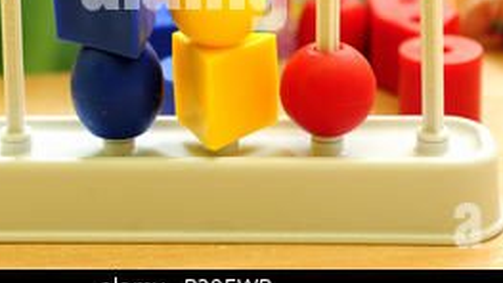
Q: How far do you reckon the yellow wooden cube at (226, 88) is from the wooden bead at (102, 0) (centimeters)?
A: 6.2 cm
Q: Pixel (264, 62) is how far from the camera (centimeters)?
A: 65.0 cm
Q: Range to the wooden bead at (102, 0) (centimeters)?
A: 63.9 cm
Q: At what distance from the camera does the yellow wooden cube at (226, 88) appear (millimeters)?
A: 641 mm
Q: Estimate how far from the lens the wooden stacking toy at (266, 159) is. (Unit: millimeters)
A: 644 mm
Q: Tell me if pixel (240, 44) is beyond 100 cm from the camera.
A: no
